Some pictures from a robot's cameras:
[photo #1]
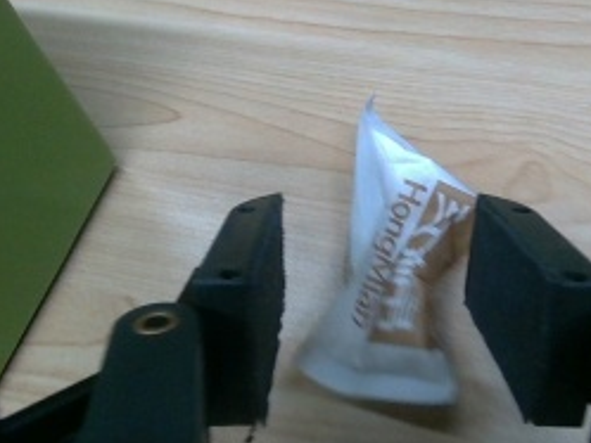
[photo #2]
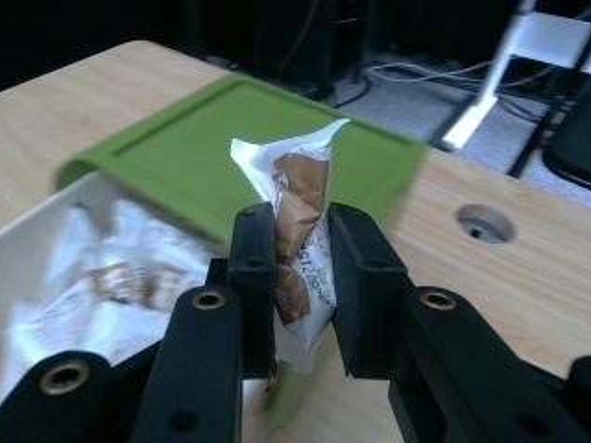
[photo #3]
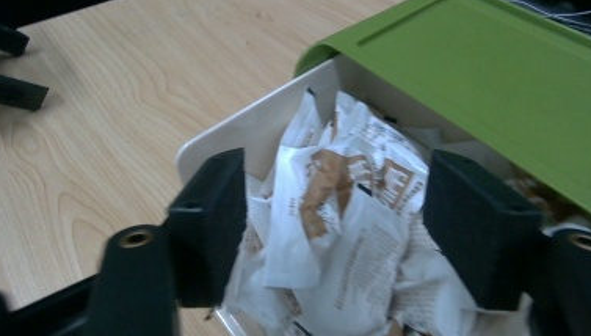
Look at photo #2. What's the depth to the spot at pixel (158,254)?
19.8 centimeters.
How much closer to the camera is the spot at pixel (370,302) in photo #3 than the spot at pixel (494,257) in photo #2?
20.3 centimeters.
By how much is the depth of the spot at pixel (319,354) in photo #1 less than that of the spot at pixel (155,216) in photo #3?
14.8 centimeters.
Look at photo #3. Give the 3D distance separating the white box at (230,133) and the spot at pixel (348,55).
6.7 centimeters.
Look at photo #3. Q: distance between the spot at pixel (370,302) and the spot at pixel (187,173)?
9.7 centimeters.
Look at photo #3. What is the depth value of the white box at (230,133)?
15.7 centimeters.
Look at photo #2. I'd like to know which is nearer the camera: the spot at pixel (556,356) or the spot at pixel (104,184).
The spot at pixel (104,184).
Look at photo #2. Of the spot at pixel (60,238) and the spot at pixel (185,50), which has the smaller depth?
The spot at pixel (60,238).
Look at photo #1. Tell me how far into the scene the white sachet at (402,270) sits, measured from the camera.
9.6 centimeters.
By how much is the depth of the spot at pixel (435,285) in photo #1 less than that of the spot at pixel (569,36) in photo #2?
141.4 centimeters.
